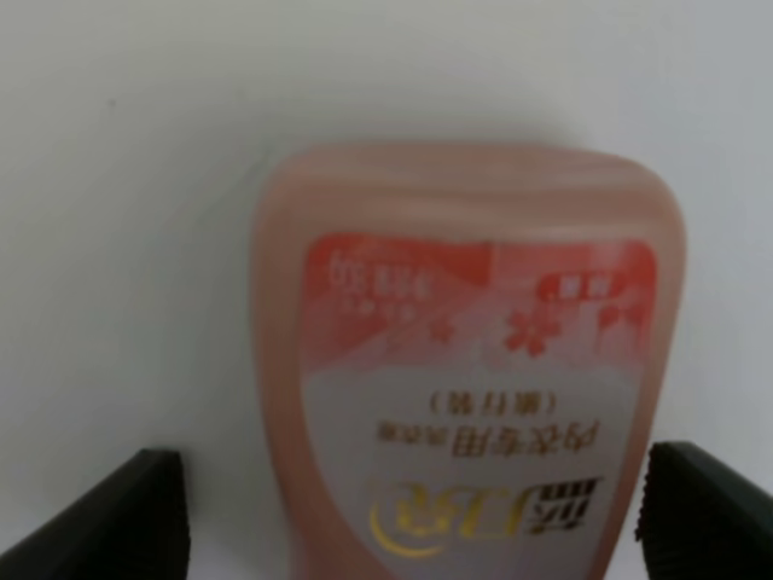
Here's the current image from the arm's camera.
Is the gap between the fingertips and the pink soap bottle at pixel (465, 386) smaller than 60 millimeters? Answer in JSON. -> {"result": true}
